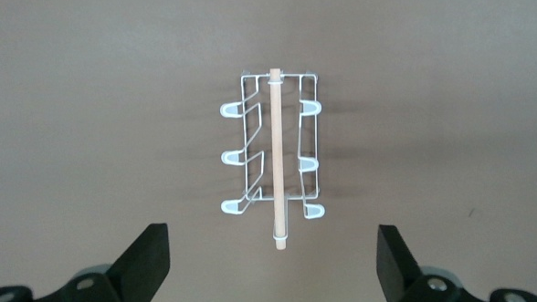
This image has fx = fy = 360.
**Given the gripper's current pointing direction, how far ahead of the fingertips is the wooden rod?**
About 11.9 inches.

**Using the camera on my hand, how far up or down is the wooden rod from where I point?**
3.0 inches up.

